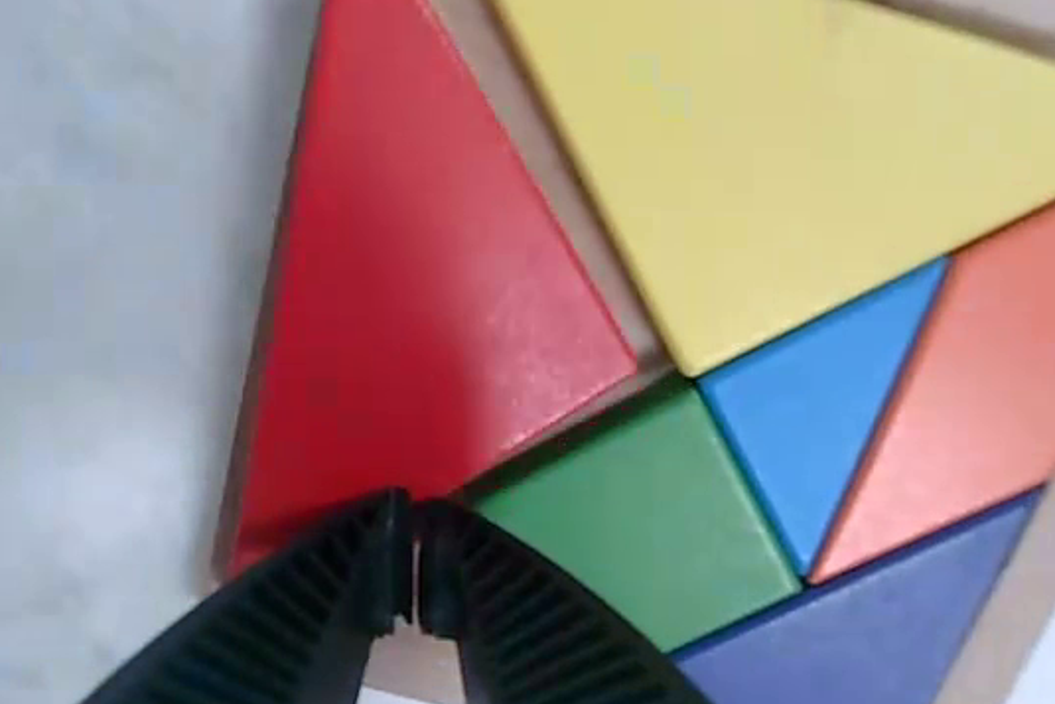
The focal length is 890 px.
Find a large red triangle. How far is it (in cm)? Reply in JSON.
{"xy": [415, 316], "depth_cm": 11.4}
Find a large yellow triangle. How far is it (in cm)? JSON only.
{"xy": [768, 121], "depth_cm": 10.5}
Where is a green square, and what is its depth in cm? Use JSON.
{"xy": [639, 515], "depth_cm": 12.2}
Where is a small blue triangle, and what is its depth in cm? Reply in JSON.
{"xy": [809, 407], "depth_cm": 11.6}
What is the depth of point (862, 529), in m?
0.122
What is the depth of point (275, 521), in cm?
12.5
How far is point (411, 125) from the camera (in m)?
0.106
